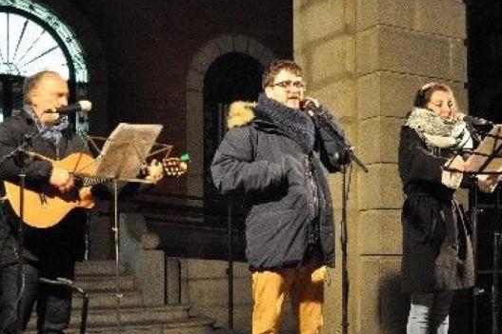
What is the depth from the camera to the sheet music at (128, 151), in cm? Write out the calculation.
Opposite edges: (95, 176), (162, 125)
Physical size across the line of sight ≈ 40.6 cm
Size in pixels = √((162 − 95)² + (176 − 125)²) = 84 px
Focal length ≈ 770 px
Depth = focal length × physical size / size in pixels = 770 × 40.6 / 84 = 372.2 cm
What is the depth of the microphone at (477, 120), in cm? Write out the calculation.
Opposite edges: (463, 118), (494, 124)
Physical size across the line of sight ≈ 18.5 cm
Size in pixels = √((494 − 463)² + (124 − 118)²) = 32 px
Depth = focal length × physical size / size in pixels = 770 × 18.5 / 32 = 445.2 cm
